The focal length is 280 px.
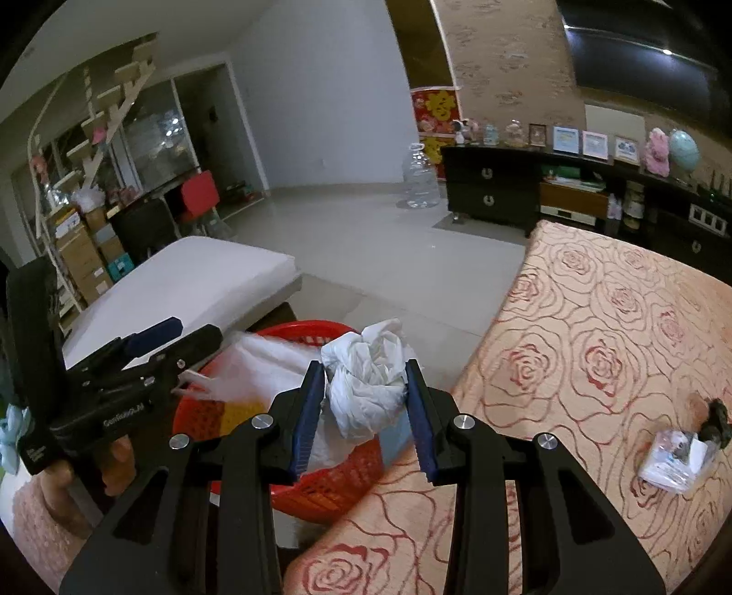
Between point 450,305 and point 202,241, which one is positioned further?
point 450,305

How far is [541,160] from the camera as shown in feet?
3.165

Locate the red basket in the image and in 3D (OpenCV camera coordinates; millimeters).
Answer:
[330,494], at (-27, 156, 188)

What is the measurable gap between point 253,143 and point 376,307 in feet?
10.483

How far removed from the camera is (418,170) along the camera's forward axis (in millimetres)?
1667

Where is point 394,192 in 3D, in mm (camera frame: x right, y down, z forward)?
(245, -876, 2158)

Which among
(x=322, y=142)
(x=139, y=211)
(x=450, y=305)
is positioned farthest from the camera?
(x=322, y=142)

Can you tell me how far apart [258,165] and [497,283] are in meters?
3.371

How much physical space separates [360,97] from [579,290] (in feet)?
7.175

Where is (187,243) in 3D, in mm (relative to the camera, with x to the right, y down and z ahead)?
(-623, -204, 846)

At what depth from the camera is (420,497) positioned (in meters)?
0.188

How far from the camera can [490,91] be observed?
119.8cm

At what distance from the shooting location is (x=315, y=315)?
3.676ft

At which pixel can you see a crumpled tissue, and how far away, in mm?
(366, 380), 107 mm

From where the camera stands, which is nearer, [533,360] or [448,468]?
[448,468]

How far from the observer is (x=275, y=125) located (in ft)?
8.548

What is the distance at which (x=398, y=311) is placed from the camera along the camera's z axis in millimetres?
1030

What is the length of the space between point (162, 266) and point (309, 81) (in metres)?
2.247

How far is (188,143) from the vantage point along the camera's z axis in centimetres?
253.4
